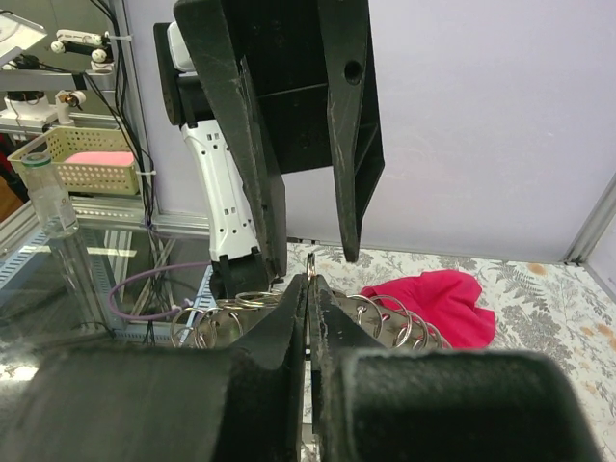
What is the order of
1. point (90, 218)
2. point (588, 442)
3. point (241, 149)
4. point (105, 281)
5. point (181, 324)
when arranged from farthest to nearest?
1. point (90, 218)
2. point (105, 281)
3. point (181, 324)
4. point (241, 149)
5. point (588, 442)

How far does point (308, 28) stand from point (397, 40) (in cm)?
57.1

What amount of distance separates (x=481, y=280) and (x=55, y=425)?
2.796 feet

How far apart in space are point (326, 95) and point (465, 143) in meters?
0.662

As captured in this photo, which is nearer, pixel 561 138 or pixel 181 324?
pixel 181 324

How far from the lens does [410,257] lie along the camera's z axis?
0.830 meters

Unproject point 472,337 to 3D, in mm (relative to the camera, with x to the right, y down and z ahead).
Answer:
(274, 176, 619)

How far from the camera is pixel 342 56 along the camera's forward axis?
0.522 ft

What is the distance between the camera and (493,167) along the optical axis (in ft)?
2.606

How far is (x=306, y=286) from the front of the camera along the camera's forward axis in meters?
0.127

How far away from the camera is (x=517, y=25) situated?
643 millimetres

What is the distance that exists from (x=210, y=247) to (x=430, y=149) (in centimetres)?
49.6

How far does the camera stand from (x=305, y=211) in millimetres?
878

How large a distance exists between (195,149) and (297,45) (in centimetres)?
36.7

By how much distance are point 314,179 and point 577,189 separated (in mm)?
581

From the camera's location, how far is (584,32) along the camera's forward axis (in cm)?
64.5

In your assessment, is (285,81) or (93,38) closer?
(285,81)

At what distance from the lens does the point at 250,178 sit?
0.168m

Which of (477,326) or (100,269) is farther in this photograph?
(100,269)

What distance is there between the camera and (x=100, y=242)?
2.679 ft

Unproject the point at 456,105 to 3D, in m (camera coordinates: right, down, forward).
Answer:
(0.287, -0.242, 0.725)

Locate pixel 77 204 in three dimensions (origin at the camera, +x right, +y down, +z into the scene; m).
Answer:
(-0.541, -0.061, 0.885)

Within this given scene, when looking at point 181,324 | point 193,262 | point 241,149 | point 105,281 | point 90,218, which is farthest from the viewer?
point 90,218
